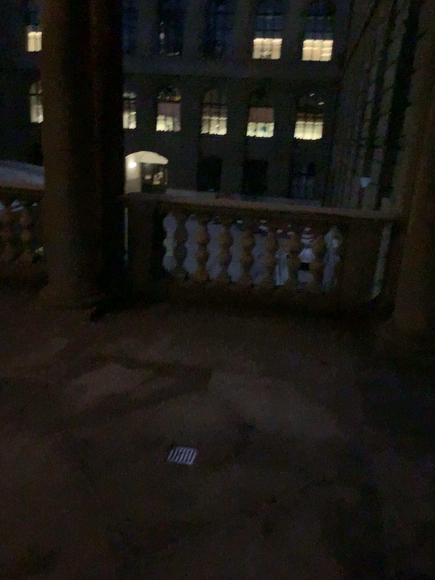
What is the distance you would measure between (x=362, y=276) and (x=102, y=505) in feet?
10.2

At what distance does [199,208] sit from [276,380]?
1.92 m

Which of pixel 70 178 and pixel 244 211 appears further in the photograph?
pixel 244 211

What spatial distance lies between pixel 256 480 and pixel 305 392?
0.97 metres

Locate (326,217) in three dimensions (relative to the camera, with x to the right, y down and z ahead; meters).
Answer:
(0.99, -0.59, 4.32)

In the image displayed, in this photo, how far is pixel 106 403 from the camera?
115 inches

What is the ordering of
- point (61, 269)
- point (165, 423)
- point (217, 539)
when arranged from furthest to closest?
1. point (61, 269)
2. point (165, 423)
3. point (217, 539)

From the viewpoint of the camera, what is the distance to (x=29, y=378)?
315 centimetres

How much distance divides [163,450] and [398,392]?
1678 millimetres

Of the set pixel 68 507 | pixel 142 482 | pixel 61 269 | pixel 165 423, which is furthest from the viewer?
pixel 61 269

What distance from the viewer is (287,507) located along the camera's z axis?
2.16 metres

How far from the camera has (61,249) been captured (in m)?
4.04

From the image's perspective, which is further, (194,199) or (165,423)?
(194,199)

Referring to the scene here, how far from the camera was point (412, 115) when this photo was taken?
404 cm

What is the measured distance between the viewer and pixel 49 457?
2395mm

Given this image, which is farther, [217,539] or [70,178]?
[70,178]

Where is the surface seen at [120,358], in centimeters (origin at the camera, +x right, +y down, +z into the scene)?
(-70, 54, 349)

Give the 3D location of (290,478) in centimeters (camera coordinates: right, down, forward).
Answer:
(36, 95, 235)

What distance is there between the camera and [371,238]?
428 cm

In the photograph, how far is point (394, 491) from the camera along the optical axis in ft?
7.50

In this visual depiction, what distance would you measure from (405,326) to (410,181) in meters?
1.28

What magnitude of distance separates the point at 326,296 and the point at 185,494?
9.03 ft

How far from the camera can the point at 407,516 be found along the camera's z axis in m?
2.13
